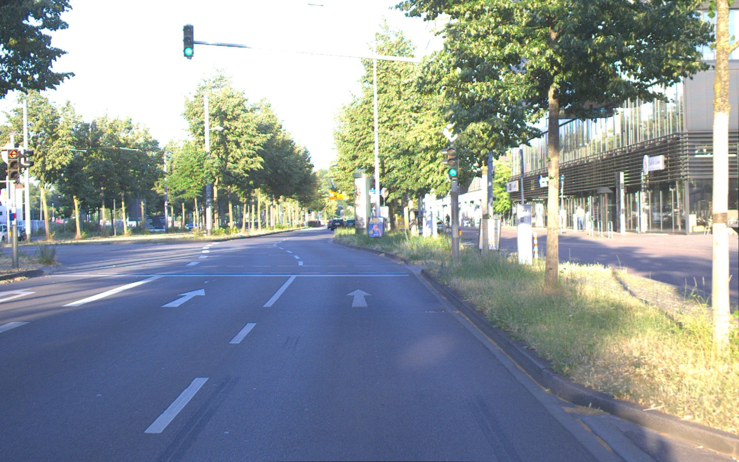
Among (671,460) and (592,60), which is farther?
(592,60)

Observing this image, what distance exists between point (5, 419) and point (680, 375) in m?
5.14

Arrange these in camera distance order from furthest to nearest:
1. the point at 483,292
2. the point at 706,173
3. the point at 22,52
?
the point at 706,173, the point at 22,52, the point at 483,292

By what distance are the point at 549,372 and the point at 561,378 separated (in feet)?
1.99

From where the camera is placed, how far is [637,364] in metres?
11.0

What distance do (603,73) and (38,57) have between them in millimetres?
16825

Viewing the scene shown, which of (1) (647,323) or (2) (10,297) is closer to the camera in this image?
(1) (647,323)

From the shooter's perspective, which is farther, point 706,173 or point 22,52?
point 706,173

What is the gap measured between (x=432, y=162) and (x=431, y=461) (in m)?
40.4

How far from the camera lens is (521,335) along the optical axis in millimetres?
14402

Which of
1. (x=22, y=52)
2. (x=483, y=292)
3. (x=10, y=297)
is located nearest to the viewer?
(x=483, y=292)

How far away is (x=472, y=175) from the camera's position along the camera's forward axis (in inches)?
1557

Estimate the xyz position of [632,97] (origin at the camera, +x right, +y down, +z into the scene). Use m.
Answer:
(4.43, -2.12, 21.96)

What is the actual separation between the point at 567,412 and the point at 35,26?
22.1 meters

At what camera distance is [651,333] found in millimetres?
13730

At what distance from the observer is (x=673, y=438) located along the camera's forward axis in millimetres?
8686

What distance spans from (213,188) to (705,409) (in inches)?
2723

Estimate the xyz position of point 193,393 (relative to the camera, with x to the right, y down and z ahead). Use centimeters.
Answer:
(-145, 138, 1097)

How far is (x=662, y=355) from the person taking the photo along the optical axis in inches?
461

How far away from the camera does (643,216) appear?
76.7m

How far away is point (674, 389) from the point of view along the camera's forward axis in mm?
9781

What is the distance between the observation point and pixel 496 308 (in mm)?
17853

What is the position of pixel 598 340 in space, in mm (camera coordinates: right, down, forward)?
(2316, 1138, 13175)
